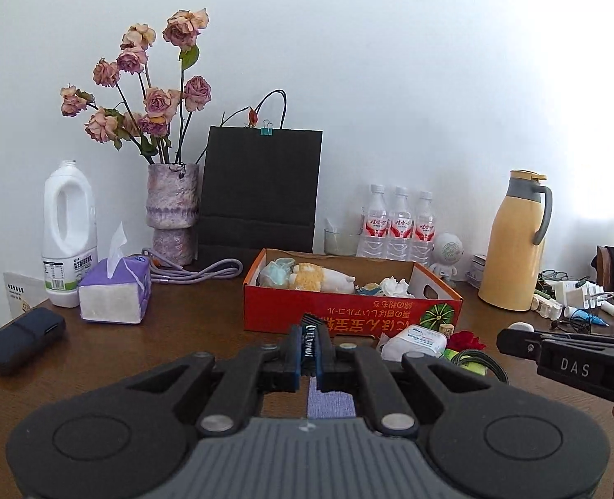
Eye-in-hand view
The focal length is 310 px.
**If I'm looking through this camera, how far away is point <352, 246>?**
The depth is 725 mm.

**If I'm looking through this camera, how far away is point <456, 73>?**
The depth is 672 mm.

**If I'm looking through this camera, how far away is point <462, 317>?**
The depth is 539 mm.

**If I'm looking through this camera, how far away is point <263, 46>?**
The depth is 664 mm.

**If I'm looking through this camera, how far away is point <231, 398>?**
The depth is 67 mm.

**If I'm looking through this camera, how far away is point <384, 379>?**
The depth is 77 mm.

